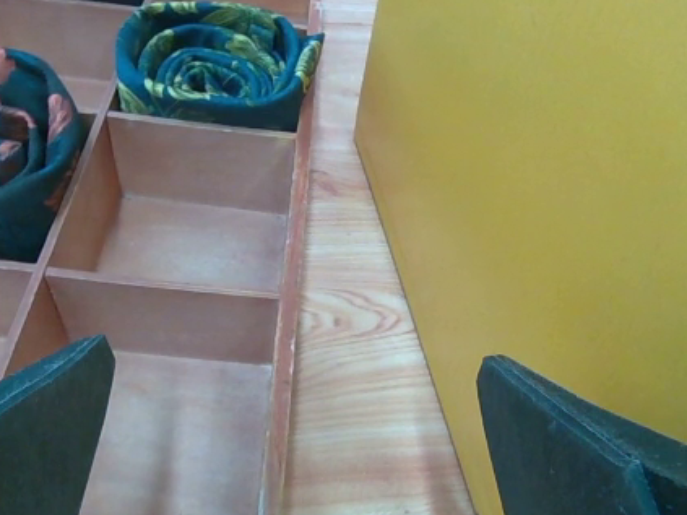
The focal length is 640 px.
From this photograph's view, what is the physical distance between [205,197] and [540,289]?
0.565ft

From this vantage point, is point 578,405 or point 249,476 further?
point 249,476

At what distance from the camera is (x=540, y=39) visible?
6.60 inches

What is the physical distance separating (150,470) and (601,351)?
0.152m

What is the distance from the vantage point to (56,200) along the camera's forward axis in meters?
0.221

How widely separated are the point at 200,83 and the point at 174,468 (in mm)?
170

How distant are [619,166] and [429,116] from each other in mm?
107

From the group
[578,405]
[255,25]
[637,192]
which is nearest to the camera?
[578,405]

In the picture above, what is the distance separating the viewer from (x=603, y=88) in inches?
5.70

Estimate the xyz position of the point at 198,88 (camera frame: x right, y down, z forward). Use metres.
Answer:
(-0.066, -0.077, 0.288)

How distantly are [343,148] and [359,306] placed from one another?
0.102 metres

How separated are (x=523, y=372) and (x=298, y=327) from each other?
146 millimetres

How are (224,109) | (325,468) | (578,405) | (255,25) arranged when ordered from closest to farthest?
1. (578,405)
2. (325,468)
3. (224,109)
4. (255,25)

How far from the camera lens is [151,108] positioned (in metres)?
0.266

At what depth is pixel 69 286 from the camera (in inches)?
8.36

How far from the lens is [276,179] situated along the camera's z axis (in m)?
0.286

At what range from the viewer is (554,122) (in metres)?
0.163

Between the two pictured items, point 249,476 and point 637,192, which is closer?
point 637,192

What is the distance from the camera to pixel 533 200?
0.175 m

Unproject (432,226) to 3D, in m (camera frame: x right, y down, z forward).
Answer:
(0.034, -0.012, 0.245)

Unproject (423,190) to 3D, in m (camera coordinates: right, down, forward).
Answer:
(0.031, -0.026, 0.252)

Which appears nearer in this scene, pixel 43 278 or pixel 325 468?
pixel 43 278

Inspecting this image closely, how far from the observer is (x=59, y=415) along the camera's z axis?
114 millimetres
